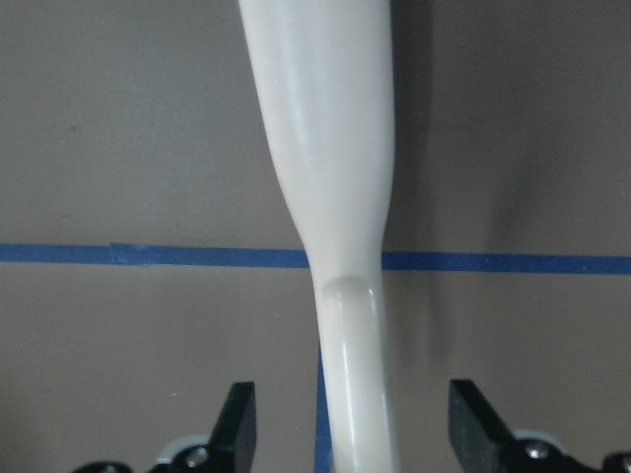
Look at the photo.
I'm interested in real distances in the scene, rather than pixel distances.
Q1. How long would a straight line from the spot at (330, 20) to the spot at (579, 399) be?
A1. 24.5 cm.

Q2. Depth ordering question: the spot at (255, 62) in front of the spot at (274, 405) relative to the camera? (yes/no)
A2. Yes.

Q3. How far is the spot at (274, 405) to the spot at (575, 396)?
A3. 16.6 cm.

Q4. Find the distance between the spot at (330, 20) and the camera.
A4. 11.1 cm.

